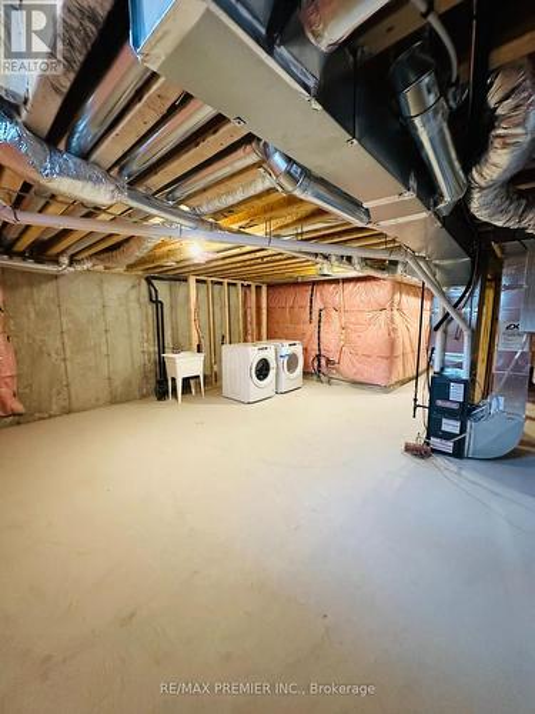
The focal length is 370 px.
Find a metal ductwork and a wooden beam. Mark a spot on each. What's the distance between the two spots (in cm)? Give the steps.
Metal ductwork: at (428, 123), depth ≈ 195.6 cm
Wooden beam: at (194, 154), depth ≈ 240.6 cm
Offset across the image ≈ 134.4 cm
Depth offset = 240.6 - 195.6 = 45.0 cm
Total distance = √(offset across the image² + depth offset²) = √(134.4² + 45.0²) = 141.7 cm
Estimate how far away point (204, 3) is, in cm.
153.2
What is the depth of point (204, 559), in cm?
273.8
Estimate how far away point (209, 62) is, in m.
1.674
